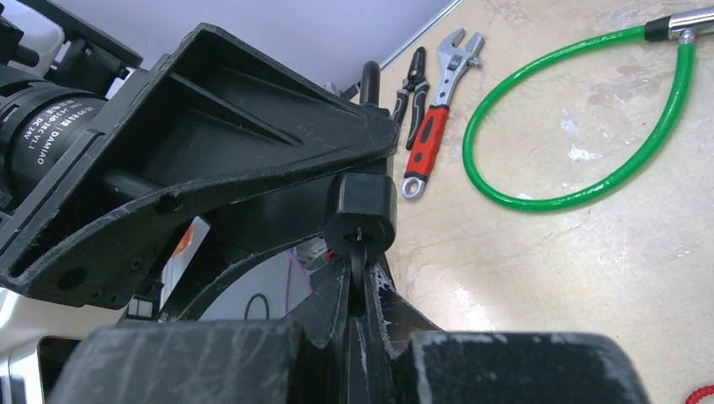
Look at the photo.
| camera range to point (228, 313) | 63.8 cm |
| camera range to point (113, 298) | 14.1 cm |
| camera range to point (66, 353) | 13.8 cm |
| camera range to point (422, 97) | 52.1 cm |
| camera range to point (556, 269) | 34.0 cm |
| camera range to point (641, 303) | 29.3 cm |
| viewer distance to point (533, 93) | 42.0 cm |
